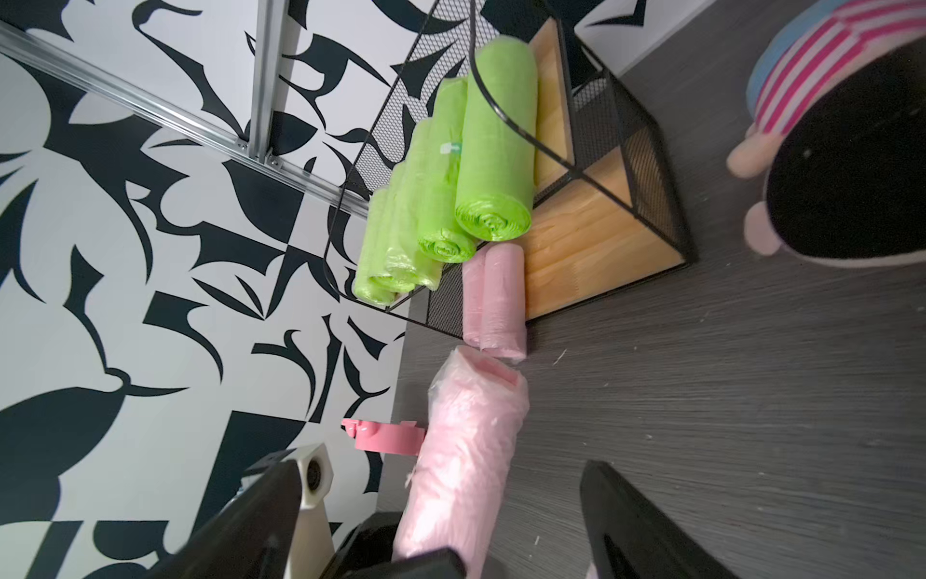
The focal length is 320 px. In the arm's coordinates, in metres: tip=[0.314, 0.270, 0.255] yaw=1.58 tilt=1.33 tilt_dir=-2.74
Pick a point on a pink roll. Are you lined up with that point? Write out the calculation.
Pink roll: at (477, 392)
Going straight down, the gripper lands at: (774, 523)
Gap right in the image: about -0.052 m
Gap up in the image: about 0.052 m
Image right, in the arm's axes = (cos(yaw), sin(yaw)) = (cos(1.58), sin(1.58)) = (-0.009, 1.000)
Image up, in the arm's axes = (-sin(yaw), cos(yaw)) = (-1.000, -0.009)
Move = gap right * image right + gap up * image up = -0.052 * (-0.009, 1.000) + 0.052 * (-1.000, -0.009) = (-0.052, -0.052) m
Goal = tip + move = (0.314, 0.270) + (-0.052, -0.052) = (0.262, 0.218) m
Length of the move = sqrt((-0.052)^2 + (-0.052)^2) = 0.074 m
Lined up (within 0.02 m)? 0.074 >= 0.02, so no
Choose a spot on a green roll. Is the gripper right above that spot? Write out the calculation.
Green roll: at (497, 161)
Going straight down, the gripper lands at: (774, 523)
Gap right in the image: about 0.011 m, after correcting for the viewing angle (in raw pixels, the point is left of the landing spot)
Gap up in the image: about 0.162 m
Image right, in the arm's axes = (cos(yaw), sin(yaw)) = (cos(1.58), sin(1.58)) = (-0.009, 1.000)
Image up, in the arm's axes = (-sin(yaw), cos(yaw)) = (-1.000, -0.009)
Move = gap right * image right + gap up * image up = 0.011 * (-0.009, 1.000) + 0.162 * (-1.000, -0.009) = (-0.162, 0.010) m
Goal = tip + move = (0.314, 0.270) + (-0.162, 0.010) = (0.152, 0.280) m
Length of the move = sqrt((-0.162)^2 + 0.010^2) = 0.162 m
Lined up (within 0.02 m)? 0.162 >= 0.02, so no
